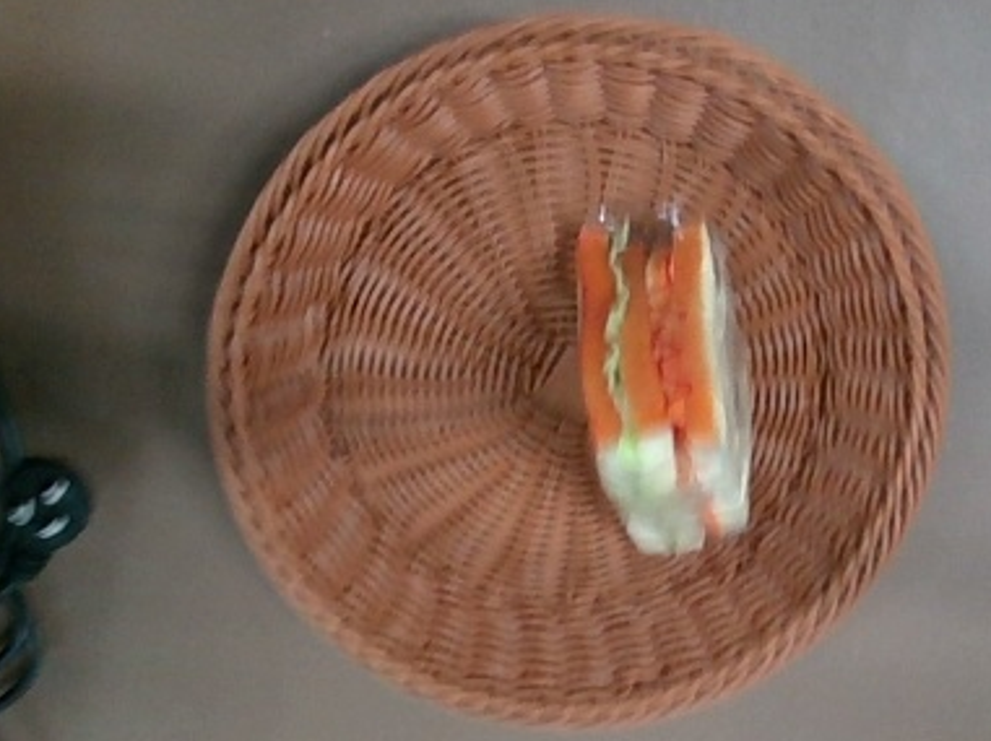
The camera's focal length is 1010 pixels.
width of the round reddish-brown basket seen at x=378, y=404 in scene: 28.9 cm
the sandwich seen at x=664, y=378 depth value: 34.0 cm
range the round reddish-brown basket seen at x=378, y=404 to the sandwich seen at x=664, y=378: 14.8 cm
